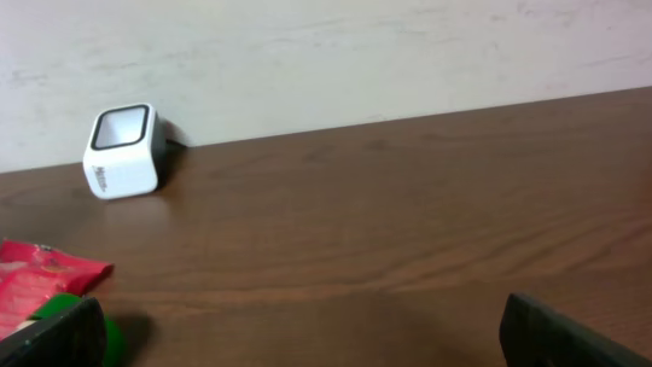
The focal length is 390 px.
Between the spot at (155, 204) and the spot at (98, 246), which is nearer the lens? spot at (98, 246)
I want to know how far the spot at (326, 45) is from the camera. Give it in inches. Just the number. 21.6
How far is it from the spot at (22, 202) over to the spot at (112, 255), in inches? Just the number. 9.6
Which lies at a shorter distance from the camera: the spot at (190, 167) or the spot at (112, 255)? spot at (112, 255)
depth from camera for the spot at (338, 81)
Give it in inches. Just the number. 22.7
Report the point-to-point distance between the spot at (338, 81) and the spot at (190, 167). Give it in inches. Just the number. 9.8
